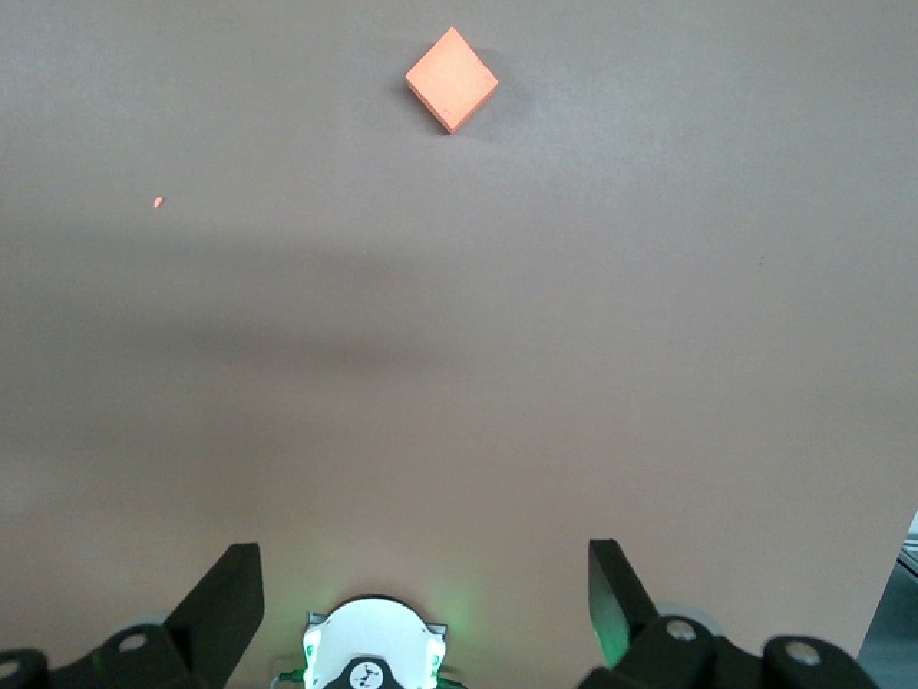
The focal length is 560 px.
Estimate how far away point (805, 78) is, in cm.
56.1
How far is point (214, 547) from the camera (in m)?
0.707
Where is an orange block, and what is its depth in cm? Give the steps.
Position in the image: (451, 79)
Endpoints: (426, 54), (479, 107)
Apparent size = sqrt((479 - 426)**2 + (107 - 54)**2) = 75 px
True size ~ 6.7 cm
Depth = focal length * true size / apparent size = 560 * 6.7 / 75 = 50.0 cm
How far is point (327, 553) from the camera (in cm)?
71.2
